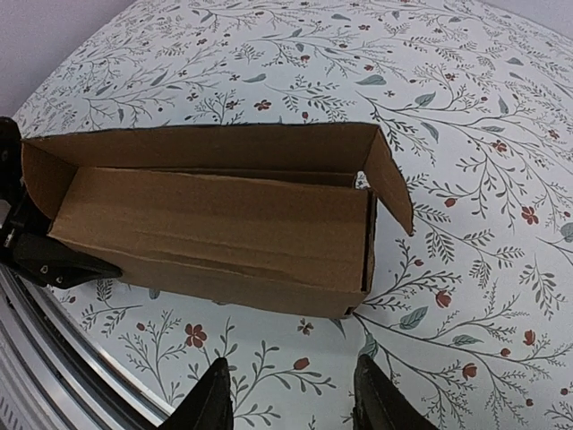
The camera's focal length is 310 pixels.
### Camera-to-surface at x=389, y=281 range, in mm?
204mm

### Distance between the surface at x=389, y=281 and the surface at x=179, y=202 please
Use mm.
149mm

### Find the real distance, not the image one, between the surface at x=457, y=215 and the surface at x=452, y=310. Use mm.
77mm

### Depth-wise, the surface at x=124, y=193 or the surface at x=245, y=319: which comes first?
The surface at x=124, y=193

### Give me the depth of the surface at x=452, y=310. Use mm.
187mm

